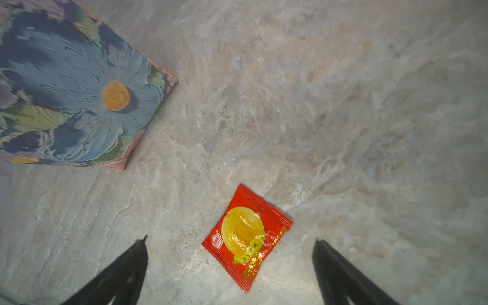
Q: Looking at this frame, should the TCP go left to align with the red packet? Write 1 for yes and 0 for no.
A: 0
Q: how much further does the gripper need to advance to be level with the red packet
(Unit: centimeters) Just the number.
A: 10.2
